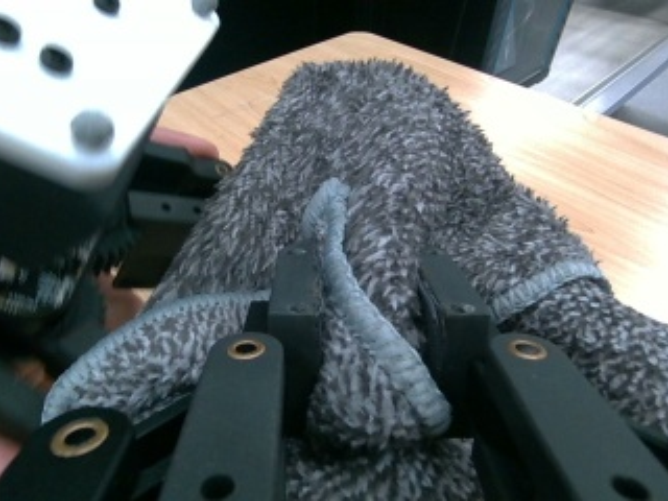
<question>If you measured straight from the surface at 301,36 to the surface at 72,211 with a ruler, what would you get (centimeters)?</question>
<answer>I'd say 126.4 cm.</answer>
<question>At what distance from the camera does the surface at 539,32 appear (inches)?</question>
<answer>The surface at 539,32 sits about 65.2 in away.</answer>
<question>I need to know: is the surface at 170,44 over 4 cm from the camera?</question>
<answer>Yes</answer>
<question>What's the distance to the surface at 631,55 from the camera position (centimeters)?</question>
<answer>Somewhere near 211.8 cm.</answer>
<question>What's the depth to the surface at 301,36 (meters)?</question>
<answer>It's 1.206 m away.</answer>
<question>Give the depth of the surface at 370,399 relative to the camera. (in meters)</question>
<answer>Roughly 0.075 m.</answer>
